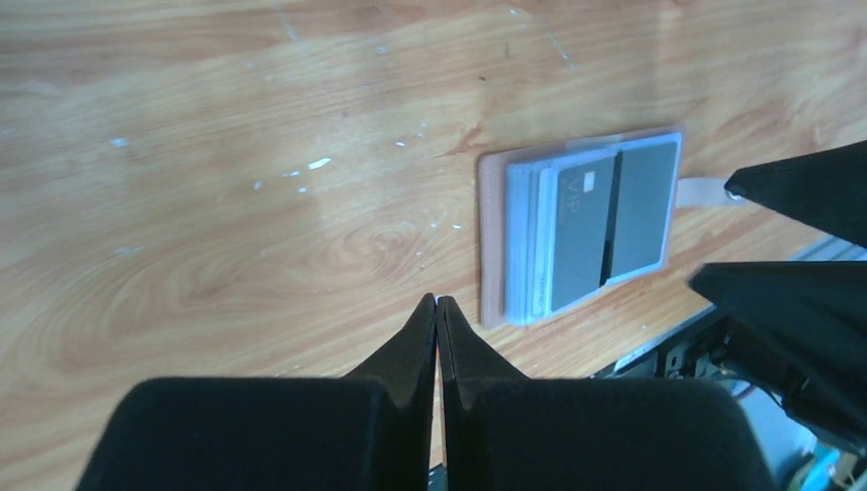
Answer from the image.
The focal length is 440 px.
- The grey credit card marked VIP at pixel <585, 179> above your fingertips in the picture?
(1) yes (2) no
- 1
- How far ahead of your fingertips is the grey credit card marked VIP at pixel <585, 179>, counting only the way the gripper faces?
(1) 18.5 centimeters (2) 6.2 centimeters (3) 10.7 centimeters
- 3
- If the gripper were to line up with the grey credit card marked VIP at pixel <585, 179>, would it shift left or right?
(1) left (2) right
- 2
